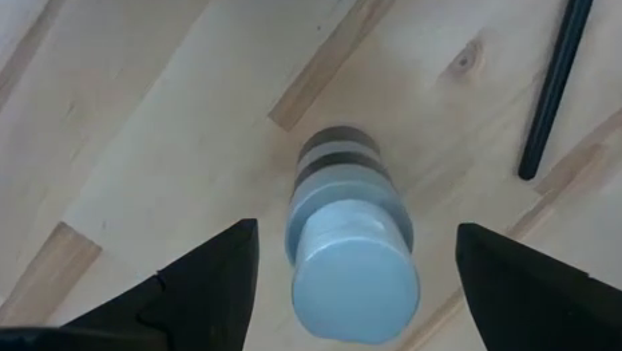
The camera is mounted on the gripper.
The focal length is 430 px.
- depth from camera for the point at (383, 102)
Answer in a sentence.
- The depth is 176 mm.
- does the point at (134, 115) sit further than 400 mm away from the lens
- No.
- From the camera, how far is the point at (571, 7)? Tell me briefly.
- Looks like 159 mm.
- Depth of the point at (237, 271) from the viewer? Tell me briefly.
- About 88 mm from the camera.
